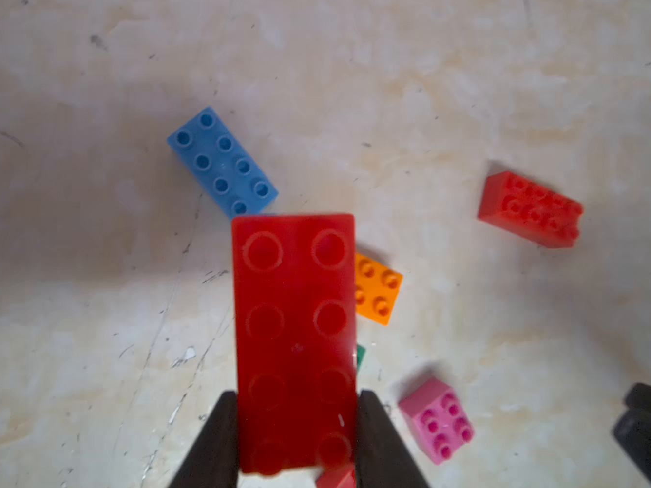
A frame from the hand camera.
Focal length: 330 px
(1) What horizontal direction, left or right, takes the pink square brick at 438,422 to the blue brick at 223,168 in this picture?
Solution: left
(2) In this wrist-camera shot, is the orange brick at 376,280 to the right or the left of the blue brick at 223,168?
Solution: right
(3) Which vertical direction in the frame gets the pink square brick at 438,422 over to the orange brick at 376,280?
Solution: up
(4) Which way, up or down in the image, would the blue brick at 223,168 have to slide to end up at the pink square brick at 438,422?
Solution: down
